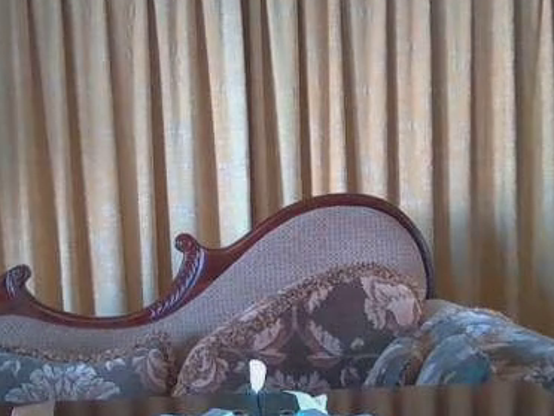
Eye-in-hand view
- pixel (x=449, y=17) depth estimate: 256.4 centimetres
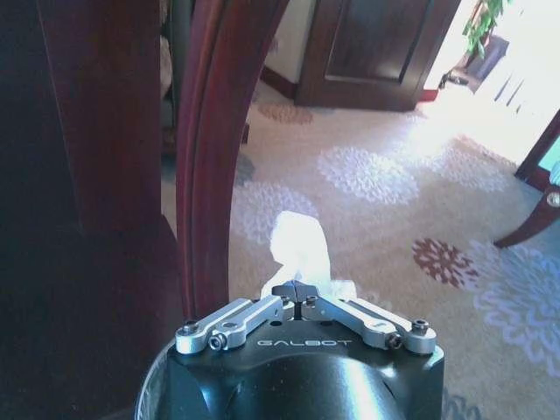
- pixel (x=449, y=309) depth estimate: 92.0 centimetres
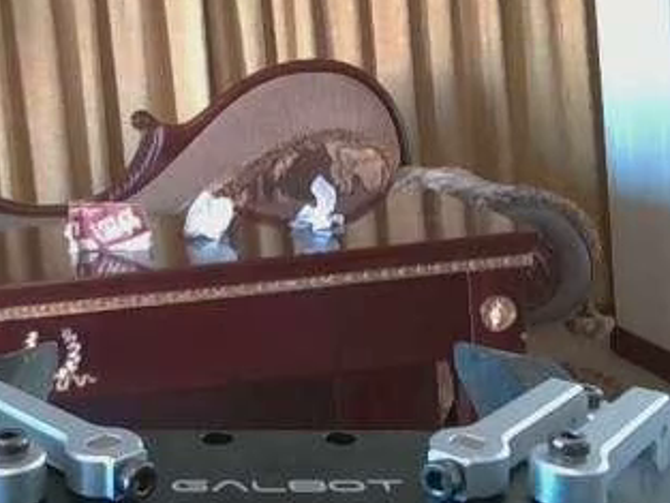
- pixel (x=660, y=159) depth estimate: 260.5 centimetres
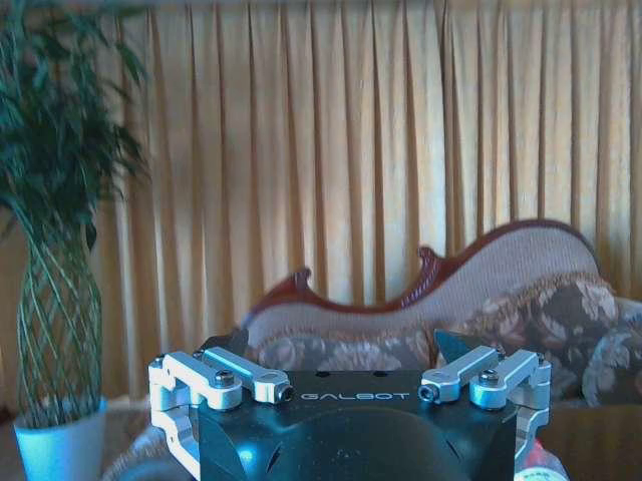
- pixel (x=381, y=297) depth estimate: 231.9 centimetres
